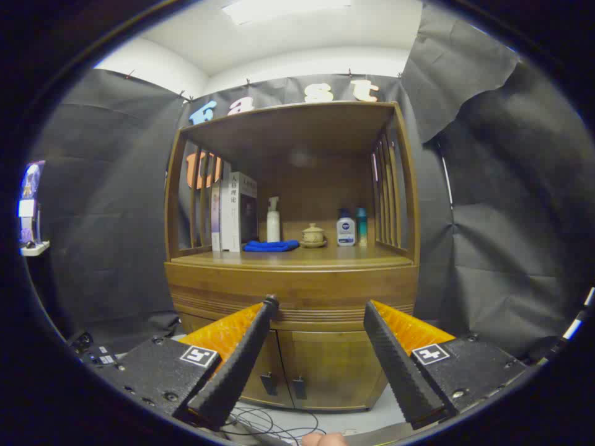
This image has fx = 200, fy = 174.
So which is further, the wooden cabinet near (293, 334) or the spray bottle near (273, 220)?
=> That would be the spray bottle.
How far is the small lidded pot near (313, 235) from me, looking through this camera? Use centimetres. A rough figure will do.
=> The camera is 60 cm from the small lidded pot near (313, 235).
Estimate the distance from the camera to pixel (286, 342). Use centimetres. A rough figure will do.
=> Roughly 33 cm.
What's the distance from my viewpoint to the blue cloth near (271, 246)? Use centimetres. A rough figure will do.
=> Approximately 55 cm.
